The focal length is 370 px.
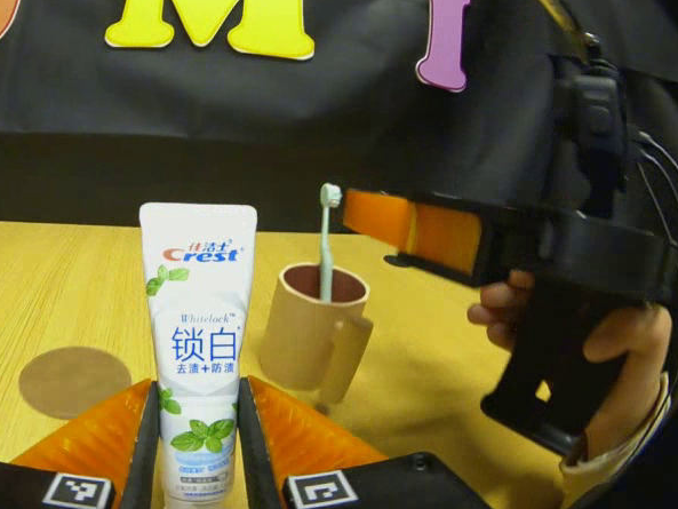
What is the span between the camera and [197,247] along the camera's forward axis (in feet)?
0.335

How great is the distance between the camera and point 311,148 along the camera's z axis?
0.591 metres

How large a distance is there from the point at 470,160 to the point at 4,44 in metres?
0.851

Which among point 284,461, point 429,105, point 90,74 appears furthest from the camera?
point 429,105

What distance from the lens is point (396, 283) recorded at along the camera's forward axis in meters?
0.528

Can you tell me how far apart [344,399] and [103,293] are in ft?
0.872

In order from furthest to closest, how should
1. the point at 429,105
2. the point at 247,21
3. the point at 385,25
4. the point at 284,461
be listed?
the point at 429,105
the point at 385,25
the point at 247,21
the point at 284,461

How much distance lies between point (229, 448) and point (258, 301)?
0.281m

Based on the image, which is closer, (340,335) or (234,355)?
(234,355)

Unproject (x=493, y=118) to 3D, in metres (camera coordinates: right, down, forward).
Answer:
(0.340, -0.290, 0.655)

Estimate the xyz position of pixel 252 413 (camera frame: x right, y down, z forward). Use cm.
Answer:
(-2.5, 6.1, 11.0)

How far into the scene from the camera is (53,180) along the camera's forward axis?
41.0cm

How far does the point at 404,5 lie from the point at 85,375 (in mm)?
789

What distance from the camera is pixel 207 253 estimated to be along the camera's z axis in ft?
0.340

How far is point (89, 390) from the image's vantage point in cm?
19.7

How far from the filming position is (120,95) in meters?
0.415

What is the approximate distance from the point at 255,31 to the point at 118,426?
1.975ft

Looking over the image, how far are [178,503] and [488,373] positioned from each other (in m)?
0.338

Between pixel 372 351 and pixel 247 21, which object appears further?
pixel 247 21

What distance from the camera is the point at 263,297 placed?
1.325ft

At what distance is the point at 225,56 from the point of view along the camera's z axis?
0.469m

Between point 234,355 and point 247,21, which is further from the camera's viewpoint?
point 247,21

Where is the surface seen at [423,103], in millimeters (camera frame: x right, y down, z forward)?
(182, -308, 633)
